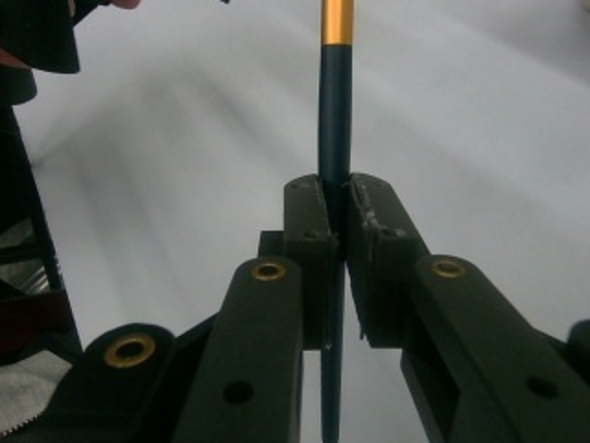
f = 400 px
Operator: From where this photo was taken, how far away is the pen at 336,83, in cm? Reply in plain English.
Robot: About 8.4 centimetres.
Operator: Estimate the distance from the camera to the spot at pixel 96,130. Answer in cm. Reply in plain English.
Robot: Its depth is about 31.2 centimetres.
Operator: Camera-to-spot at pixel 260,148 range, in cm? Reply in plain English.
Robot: I'd estimate 23.2 centimetres.
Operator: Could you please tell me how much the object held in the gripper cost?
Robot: Sorry, I can't tell from the photo.
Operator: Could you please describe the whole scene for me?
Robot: A dark gripper with brass-coloured rings at its joints is holding a slim, dark blue stick with a gold-coloured section near the top of the view. Behind it is a plain, pale grey surface with soft shadows. Some dark objects are partly visible along the left edge.
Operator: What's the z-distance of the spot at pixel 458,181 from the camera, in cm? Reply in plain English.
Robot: Approximately 17.4 centimetres.
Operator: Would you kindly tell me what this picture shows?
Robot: It shows a close view of a black gripper holding a thin, dark blue and gold stick-like object against a light grey background.
